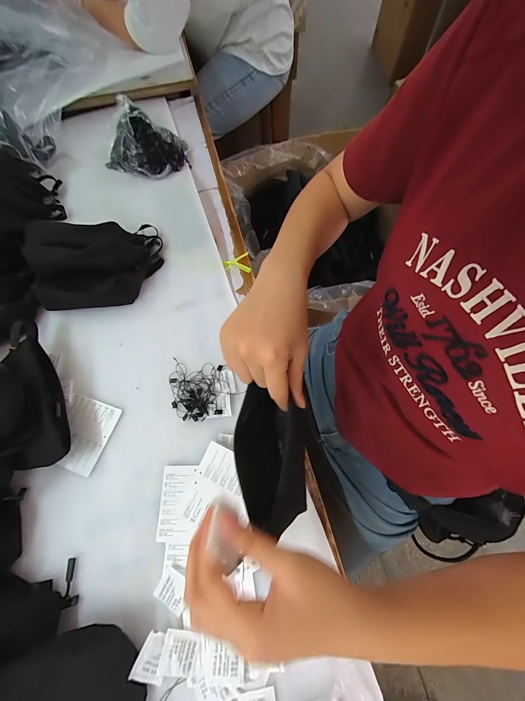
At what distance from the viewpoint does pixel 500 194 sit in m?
0.179

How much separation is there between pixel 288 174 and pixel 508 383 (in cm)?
99.6

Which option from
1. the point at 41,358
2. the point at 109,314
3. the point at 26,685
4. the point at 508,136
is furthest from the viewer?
the point at 109,314

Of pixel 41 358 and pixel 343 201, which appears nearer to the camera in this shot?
pixel 343 201

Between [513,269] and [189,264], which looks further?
[189,264]

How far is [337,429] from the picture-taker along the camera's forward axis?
0.382 m

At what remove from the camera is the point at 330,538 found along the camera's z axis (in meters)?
0.351

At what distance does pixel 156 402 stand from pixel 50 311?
263mm

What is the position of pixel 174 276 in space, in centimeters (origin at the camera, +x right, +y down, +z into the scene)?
(-16.1, -13.5, 49.0)

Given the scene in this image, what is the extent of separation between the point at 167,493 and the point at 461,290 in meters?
0.409

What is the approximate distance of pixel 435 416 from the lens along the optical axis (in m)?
0.262

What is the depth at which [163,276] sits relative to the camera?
489 mm

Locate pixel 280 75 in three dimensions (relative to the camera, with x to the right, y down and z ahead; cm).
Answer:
(5.9, -91.4, 89.3)

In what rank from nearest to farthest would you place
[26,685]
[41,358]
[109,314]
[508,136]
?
1. [508,136]
2. [26,685]
3. [41,358]
4. [109,314]

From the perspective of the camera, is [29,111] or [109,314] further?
[29,111]

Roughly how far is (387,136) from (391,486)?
0.407m

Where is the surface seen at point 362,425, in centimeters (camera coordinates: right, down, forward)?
(12.5, 9.3, 33.6)

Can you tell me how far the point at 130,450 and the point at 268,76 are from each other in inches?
44.55

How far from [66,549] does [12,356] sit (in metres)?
0.280

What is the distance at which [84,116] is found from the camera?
2.078 feet

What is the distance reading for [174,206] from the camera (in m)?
0.514

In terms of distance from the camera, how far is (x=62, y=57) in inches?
23.34

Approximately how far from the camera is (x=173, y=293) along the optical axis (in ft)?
1.573
